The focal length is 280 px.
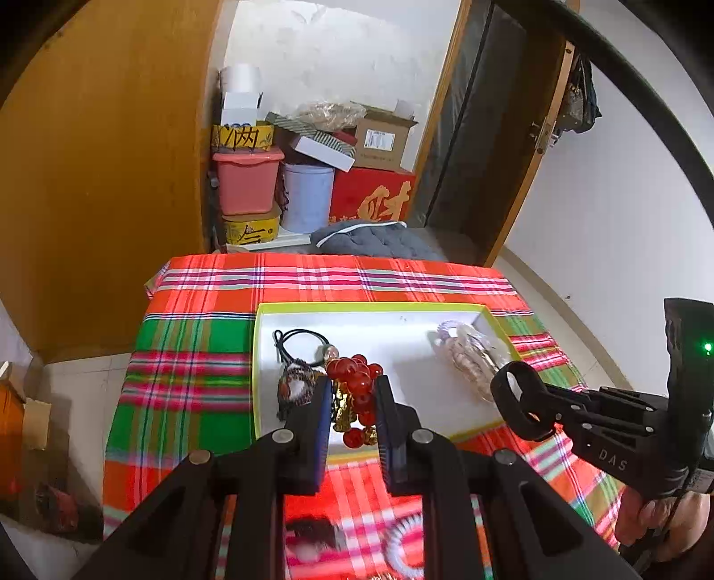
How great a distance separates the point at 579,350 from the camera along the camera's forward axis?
126.3cm

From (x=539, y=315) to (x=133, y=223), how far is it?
191.5cm

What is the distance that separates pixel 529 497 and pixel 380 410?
6.0cm

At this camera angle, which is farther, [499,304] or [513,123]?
[513,123]

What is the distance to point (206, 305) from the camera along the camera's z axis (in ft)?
0.92

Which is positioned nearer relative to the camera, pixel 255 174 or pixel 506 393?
pixel 506 393

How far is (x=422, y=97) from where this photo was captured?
95.6 cm

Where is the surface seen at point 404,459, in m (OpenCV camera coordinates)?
(0.015, 0.043, 0.071)

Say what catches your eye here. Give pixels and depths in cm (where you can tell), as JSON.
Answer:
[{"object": "yellow-rimmed white tray", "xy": [357, 307], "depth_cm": 28.7}, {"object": "red bead bracelet", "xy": [355, 379]}, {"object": "white coil hair tie", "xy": [402, 549]}]

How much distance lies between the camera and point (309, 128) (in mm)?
741

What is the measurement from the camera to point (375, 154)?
3.165 ft

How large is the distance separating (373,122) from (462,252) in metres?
1.17

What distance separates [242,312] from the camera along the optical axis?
0.28 meters

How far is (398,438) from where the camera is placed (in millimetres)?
79

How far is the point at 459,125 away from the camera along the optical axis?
138.5cm

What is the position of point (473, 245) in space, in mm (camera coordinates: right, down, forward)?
(915, -509, 1926)

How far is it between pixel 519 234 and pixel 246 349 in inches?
81.90

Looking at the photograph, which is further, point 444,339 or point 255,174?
point 255,174
